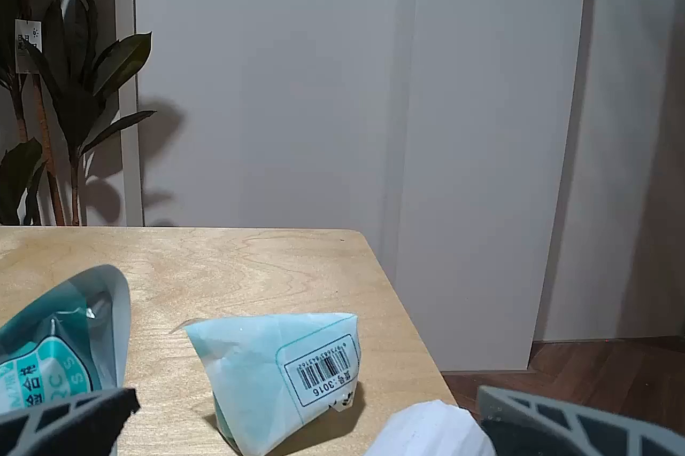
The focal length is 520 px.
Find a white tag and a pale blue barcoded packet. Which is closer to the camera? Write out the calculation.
White tag: at (27, 30), depth ≈ 115.3 cm
Pale blue barcoded packet: at (274, 369), depth ≈ 21.9 cm
Comparison: 21.9 < 115.3
Answer: pale blue barcoded packet
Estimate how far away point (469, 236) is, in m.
1.563
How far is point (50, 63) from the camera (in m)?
1.233
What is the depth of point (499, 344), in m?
1.678
